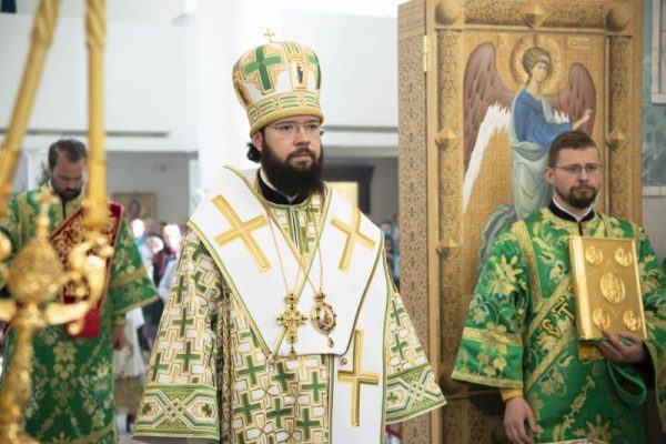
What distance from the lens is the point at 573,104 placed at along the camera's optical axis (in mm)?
4684

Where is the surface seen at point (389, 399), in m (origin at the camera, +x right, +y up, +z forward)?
(0.16, -0.52, 3.17)

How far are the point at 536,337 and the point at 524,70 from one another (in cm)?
119

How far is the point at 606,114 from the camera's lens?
4.74 metres

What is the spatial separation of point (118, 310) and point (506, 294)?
1873 millimetres

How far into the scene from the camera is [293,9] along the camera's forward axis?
1343 centimetres

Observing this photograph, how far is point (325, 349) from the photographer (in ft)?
9.74

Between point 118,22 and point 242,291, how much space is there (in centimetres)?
1284

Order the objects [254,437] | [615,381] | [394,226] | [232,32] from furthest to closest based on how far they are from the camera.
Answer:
[394,226] > [232,32] > [615,381] > [254,437]

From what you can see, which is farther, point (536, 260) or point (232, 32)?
point (232, 32)

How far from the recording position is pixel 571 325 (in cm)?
405

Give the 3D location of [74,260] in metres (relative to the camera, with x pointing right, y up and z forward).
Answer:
(-0.38, -0.06, 1.58)

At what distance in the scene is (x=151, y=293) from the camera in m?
4.97

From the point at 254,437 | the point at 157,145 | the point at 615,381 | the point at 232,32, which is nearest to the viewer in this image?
the point at 254,437

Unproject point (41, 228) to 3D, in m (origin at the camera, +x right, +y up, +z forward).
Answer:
(-0.43, -0.01, 1.61)

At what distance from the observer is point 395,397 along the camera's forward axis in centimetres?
317

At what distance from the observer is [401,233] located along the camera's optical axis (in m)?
4.69

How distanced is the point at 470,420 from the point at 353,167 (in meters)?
14.8

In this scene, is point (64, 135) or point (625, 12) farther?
point (64, 135)

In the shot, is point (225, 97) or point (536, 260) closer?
point (536, 260)

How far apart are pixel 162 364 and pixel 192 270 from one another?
273mm

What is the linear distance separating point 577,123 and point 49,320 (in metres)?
3.47

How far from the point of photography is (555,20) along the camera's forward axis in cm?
464
